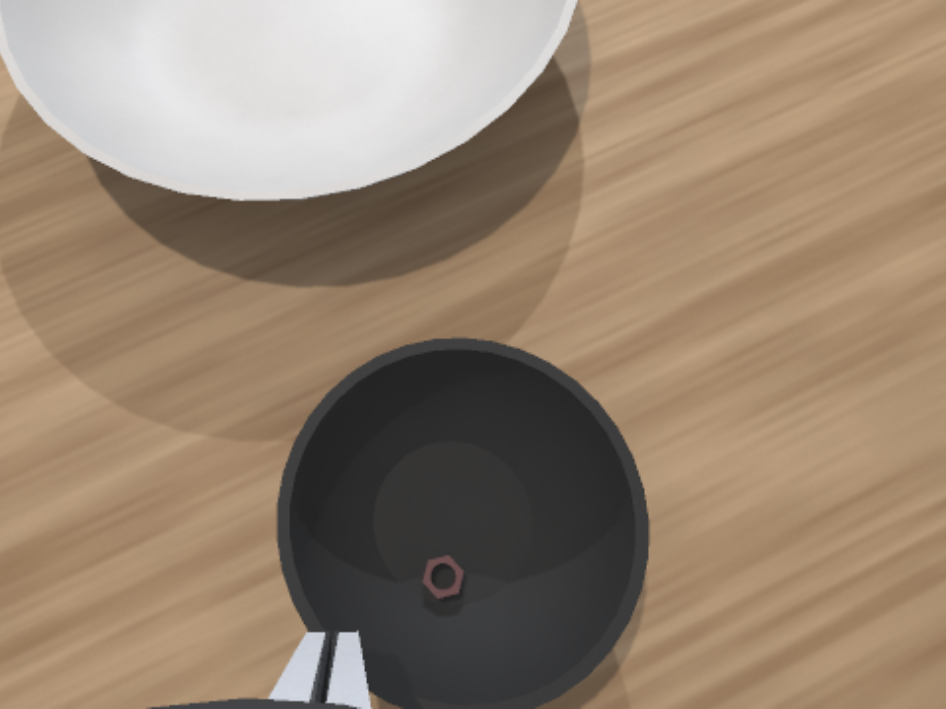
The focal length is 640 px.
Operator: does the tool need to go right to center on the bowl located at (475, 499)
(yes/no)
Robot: Yes.
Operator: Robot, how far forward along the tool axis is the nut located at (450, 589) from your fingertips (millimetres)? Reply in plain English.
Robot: The gripper's remaining advance to be level with the nut located at (450, 589) is 35 mm.
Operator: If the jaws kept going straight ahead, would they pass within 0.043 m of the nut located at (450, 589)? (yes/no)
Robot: Yes.
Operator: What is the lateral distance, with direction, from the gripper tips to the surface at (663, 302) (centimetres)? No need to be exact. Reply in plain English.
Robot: The side-to-side move that centers the gripper on the surface at (663, 302) is 10 cm right.
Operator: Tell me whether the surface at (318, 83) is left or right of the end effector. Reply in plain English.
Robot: To line up with the surface at (318, 83), the gripper must shift left.
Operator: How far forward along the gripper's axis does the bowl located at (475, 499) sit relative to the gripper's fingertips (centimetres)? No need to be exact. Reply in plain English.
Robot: The along-axis distance from the fingertips to the bowl located at (475, 499) works out to 5 cm.
